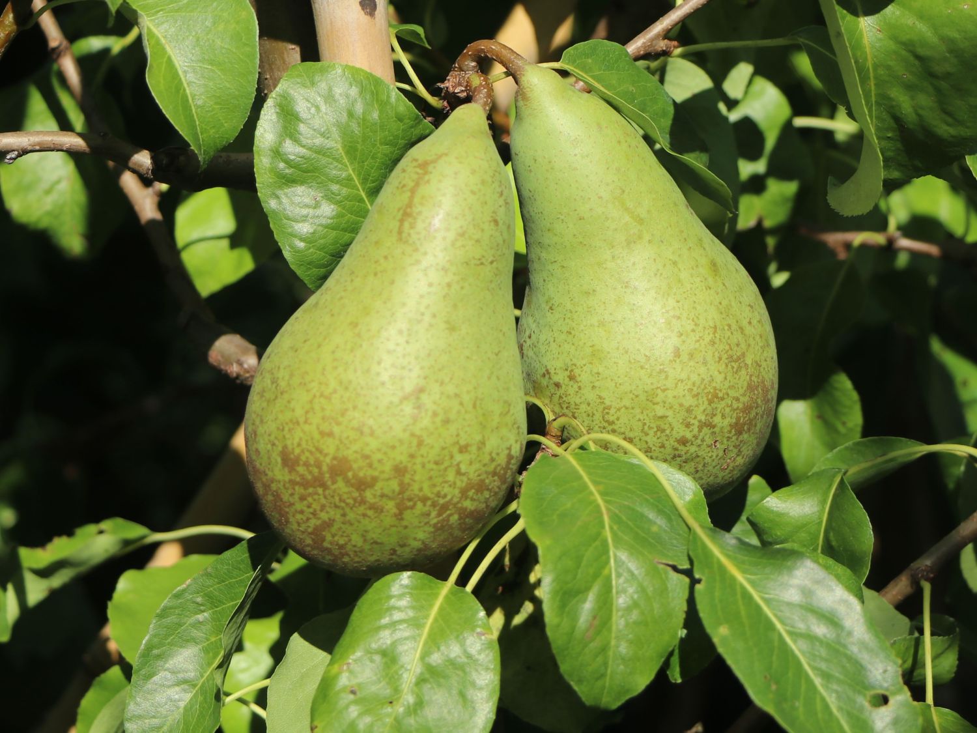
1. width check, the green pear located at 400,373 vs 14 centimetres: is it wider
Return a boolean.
false
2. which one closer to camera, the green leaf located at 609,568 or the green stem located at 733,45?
green leaf
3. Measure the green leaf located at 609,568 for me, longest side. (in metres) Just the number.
0.057
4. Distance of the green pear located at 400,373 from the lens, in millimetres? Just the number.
322
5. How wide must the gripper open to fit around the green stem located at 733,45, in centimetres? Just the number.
0.2
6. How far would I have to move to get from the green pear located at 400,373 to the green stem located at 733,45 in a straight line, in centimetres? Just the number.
16.0
